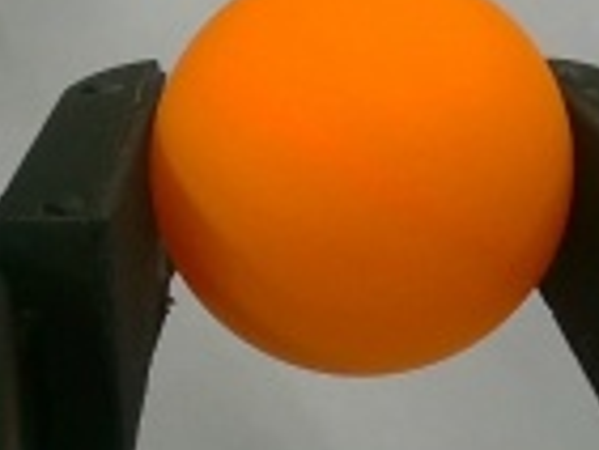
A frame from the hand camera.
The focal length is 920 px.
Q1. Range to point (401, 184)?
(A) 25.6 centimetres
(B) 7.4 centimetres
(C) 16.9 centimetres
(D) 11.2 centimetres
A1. B

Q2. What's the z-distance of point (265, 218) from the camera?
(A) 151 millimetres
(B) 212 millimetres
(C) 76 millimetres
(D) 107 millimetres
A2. C

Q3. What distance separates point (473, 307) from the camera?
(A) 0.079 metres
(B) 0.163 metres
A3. A

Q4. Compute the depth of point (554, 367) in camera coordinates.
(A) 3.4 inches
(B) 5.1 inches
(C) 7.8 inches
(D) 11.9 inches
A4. C

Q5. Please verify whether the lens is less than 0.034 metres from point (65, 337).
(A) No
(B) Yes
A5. A

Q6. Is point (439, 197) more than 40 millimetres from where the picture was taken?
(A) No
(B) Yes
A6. B

